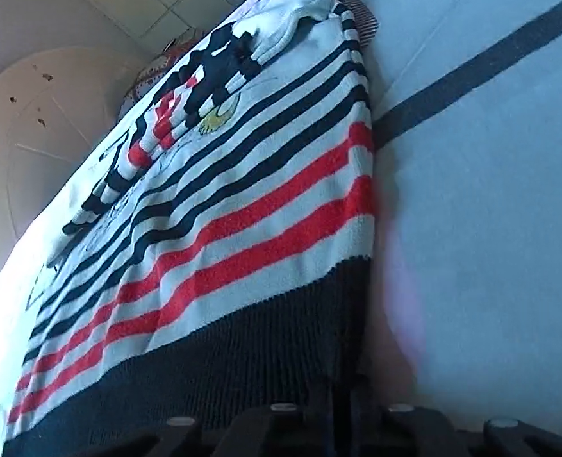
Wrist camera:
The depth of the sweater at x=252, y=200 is 26 centimetres.
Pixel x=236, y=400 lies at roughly 18 centimetres from the camera.
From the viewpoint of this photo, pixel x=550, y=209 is 13 centimetres away.
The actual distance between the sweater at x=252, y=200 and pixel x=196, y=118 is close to 20 centimetres.
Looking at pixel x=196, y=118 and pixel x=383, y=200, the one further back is pixel x=196, y=118.
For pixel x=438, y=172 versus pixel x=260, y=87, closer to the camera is pixel x=438, y=172.
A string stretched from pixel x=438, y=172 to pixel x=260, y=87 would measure 21 centimetres.
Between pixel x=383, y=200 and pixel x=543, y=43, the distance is 10 centimetres.
